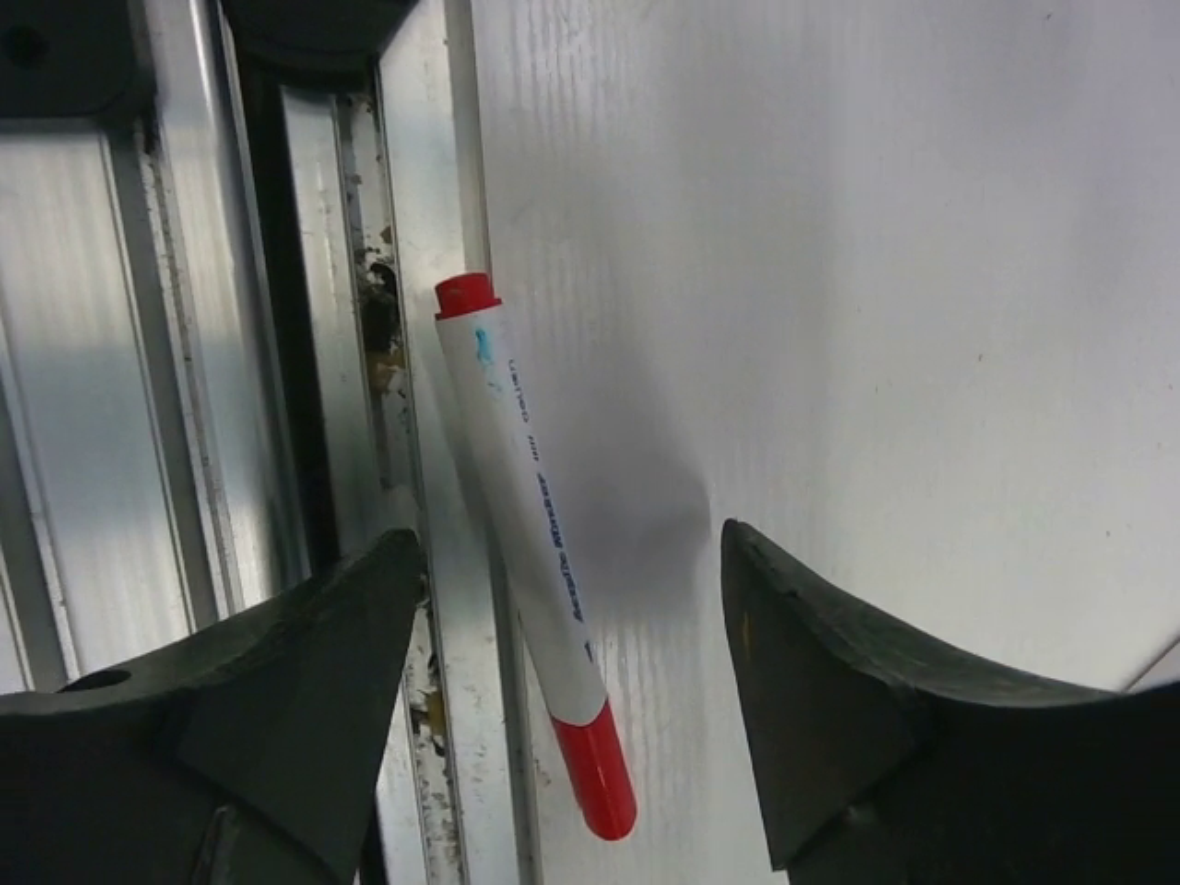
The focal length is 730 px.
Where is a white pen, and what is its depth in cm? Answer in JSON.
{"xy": [526, 517], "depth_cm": 14.4}
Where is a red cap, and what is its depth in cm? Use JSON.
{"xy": [594, 775], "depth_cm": 15.4}
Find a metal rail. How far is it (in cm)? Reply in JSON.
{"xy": [277, 461], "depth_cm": 14.1}
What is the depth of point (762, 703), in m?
0.113
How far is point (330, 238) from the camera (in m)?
0.136
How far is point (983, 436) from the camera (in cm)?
17.3
